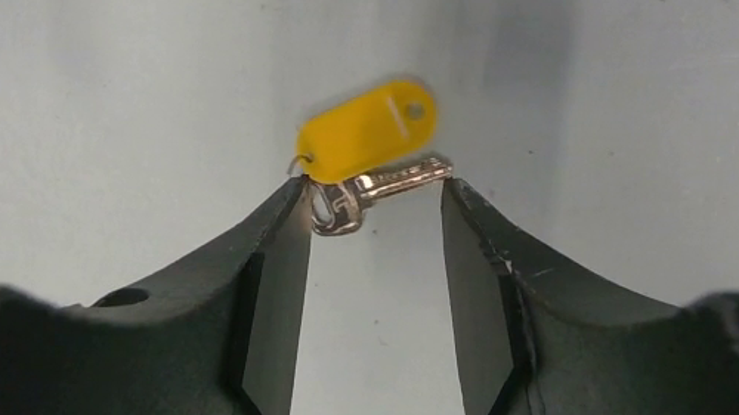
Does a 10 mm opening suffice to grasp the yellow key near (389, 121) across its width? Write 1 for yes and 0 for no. 0
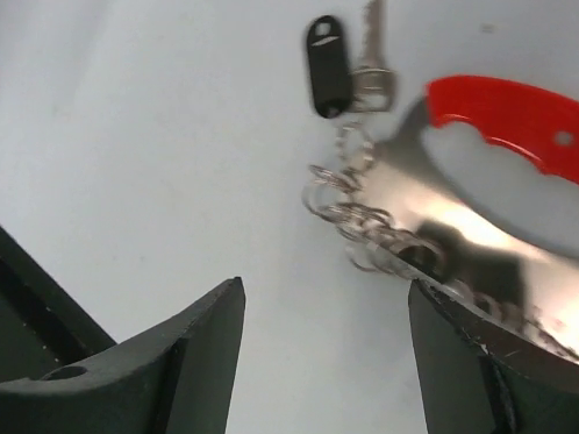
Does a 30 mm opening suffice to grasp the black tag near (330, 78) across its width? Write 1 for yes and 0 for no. 1
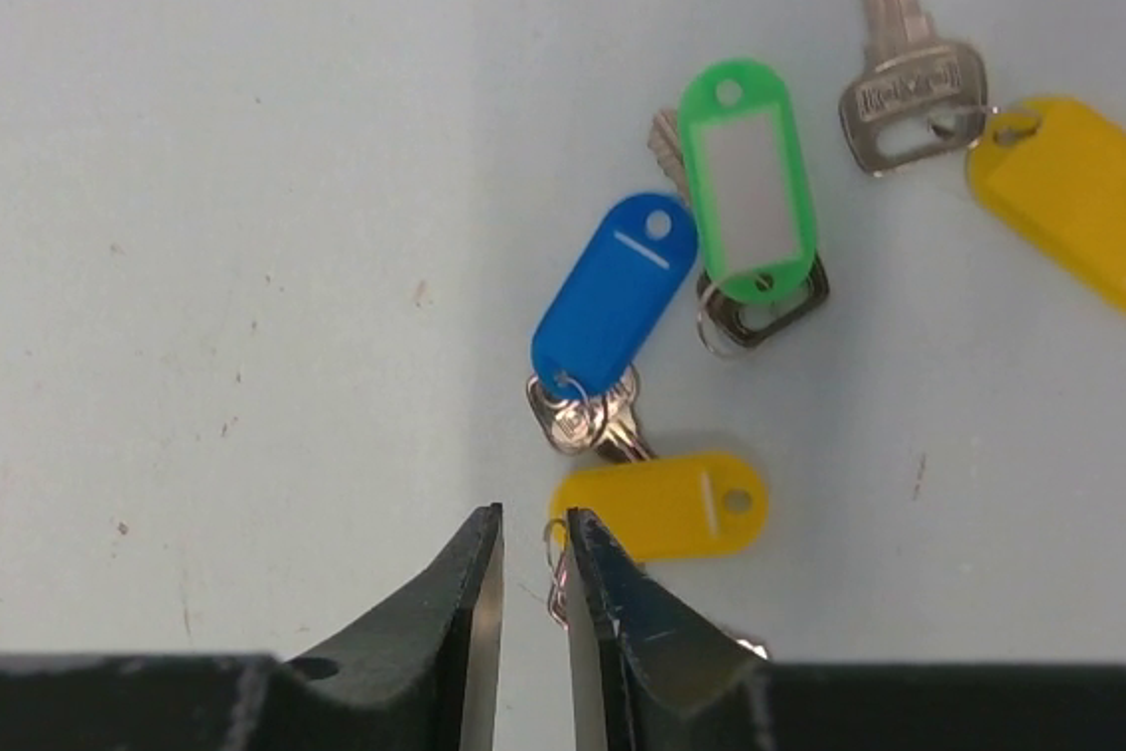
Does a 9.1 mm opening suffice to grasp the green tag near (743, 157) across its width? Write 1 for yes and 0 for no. 0
